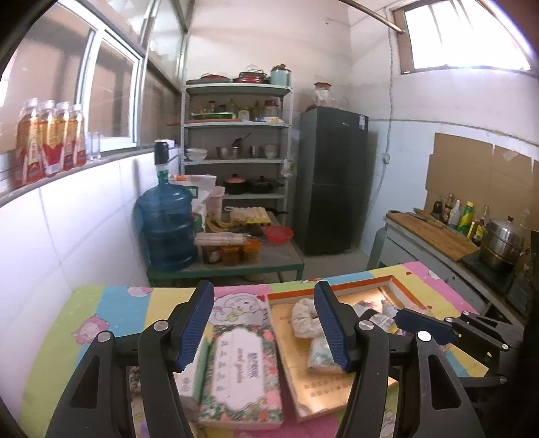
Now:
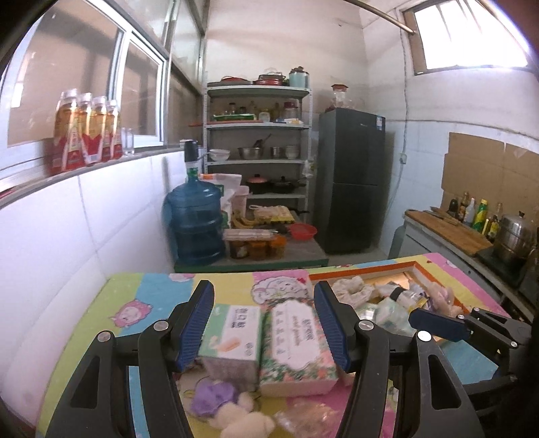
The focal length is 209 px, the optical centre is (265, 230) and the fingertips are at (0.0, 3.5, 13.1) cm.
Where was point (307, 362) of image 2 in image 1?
[248, 403]
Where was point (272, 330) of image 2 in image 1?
[214, 363]
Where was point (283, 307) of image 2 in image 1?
[230, 336]
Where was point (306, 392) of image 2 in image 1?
[253, 428]
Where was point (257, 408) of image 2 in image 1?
[203, 436]
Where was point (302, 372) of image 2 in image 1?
[240, 413]
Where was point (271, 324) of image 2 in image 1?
[214, 356]
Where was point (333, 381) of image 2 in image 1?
[276, 423]
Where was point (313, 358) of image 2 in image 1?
[255, 398]
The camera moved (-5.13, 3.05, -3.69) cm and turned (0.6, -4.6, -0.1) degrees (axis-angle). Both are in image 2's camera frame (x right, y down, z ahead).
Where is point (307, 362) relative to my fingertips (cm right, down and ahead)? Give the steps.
Match in image 1: (248, 403)
Lens distortion: too large to triangulate
Estimated depth ≈ 19.2 cm
Right of the camera ≈ 4.6 cm
Down from the camera ≈ 14.5 cm
From the fingertips = (right, down, depth) - fingertips = (4.6, 14.5, 19.2) - (0.0, 3.5, 13.1) = (4.6, 11.0, 6.1) cm
Between the fingers? no
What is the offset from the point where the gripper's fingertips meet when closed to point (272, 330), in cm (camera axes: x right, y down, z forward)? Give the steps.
Match in image 1: (214, 363)
Lens distortion: too large to triangulate
Estimated depth ≈ 24.1 cm
Right of the camera ≈ 0.8 cm
Down from the camera ≈ 12.6 cm
From the fingertips = (right, down, depth) - fingertips = (0.8, 12.6, 24.1) - (0.0, 3.5, 13.1) = (0.8, 9.1, 11.0) cm
Between the fingers? no
